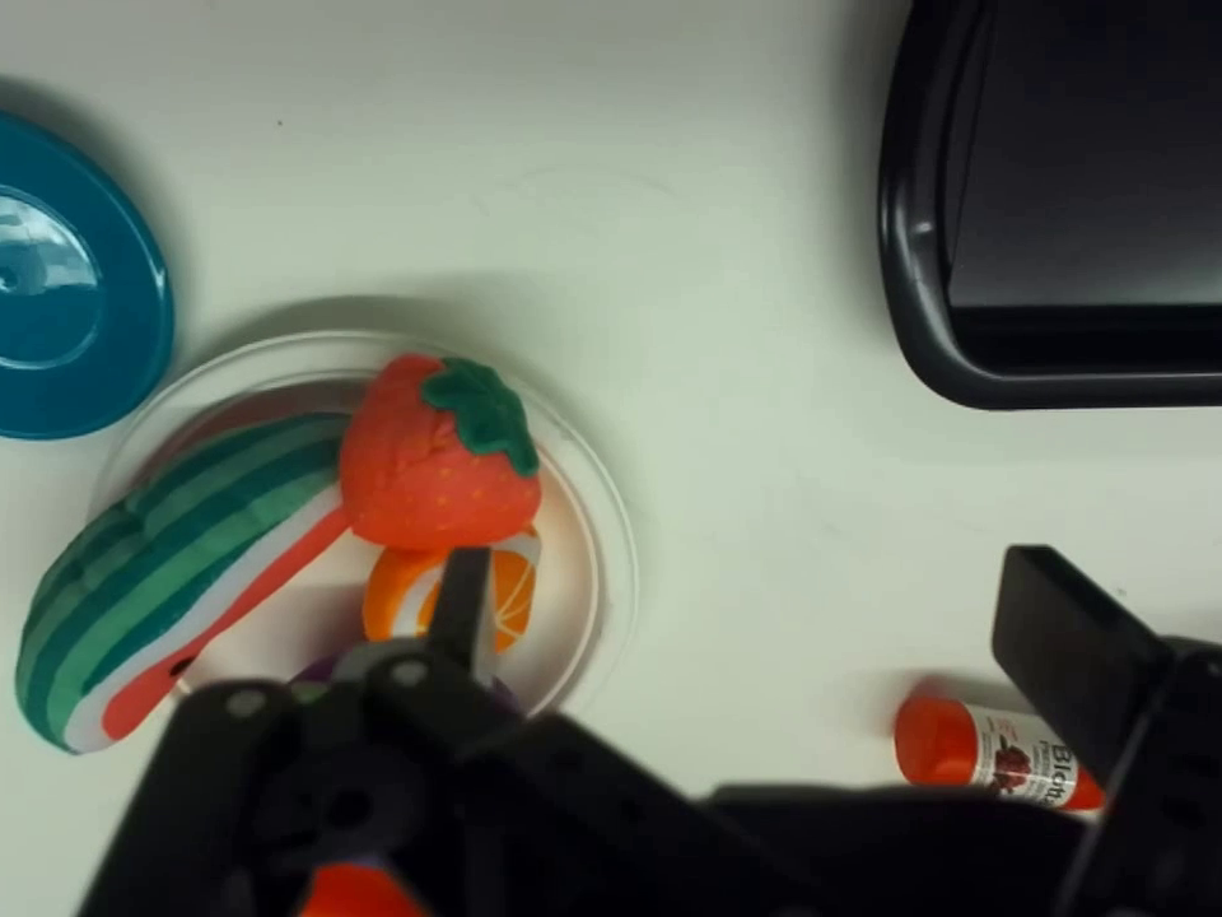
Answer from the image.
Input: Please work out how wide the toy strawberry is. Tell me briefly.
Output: Edge to edge, the toy strawberry spans 5.2 centimeters.
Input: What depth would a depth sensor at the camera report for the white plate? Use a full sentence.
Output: The z-distance from the camera to the white plate is 28.1 centimeters.
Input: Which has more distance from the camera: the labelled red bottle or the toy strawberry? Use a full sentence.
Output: Of the toy strawberry and the labelled red bottle, the camera is farther from the labelled red bottle.
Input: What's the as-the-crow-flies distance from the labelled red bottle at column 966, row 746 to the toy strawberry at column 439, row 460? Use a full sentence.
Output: A string stretched from the labelled red bottle at column 966, row 746 to the toy strawberry at column 439, row 460 would measure 22.0 centimeters.
